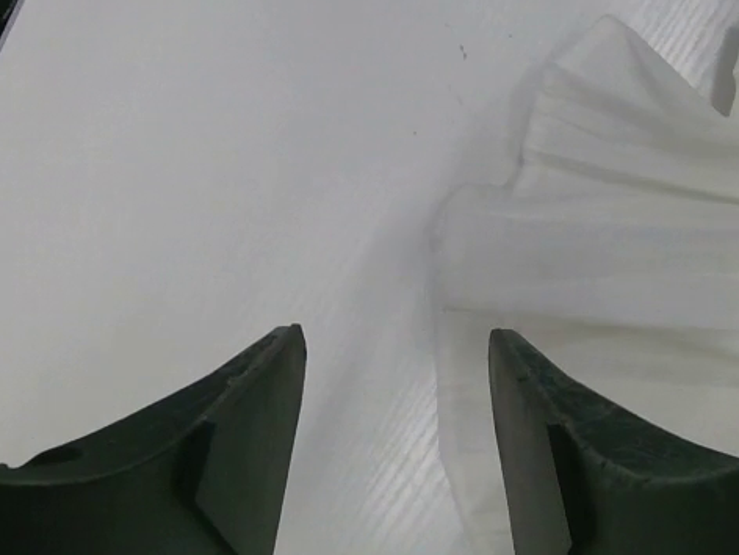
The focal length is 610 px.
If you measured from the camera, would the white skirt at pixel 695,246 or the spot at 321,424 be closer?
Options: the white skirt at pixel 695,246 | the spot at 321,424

the white skirt at pixel 695,246

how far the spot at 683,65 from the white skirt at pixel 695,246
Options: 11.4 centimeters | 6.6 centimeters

6.6 centimeters

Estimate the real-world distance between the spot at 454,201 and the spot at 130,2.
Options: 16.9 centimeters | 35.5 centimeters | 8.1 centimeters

16.9 centimeters

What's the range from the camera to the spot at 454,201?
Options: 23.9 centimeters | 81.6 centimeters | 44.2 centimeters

23.9 centimeters

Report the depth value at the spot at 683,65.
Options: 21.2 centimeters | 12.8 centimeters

21.2 centimeters

